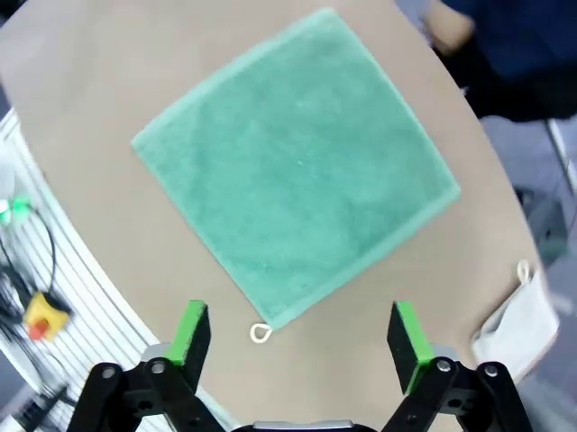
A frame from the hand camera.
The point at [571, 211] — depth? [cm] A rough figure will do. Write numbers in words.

one hundred fifty-one centimetres

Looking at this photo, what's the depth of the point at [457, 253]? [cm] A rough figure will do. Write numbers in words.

forty-seven centimetres

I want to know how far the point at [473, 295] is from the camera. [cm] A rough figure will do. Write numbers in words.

forty-eight centimetres

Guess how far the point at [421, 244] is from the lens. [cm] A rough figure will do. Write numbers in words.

forty-six centimetres

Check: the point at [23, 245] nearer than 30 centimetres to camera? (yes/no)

no

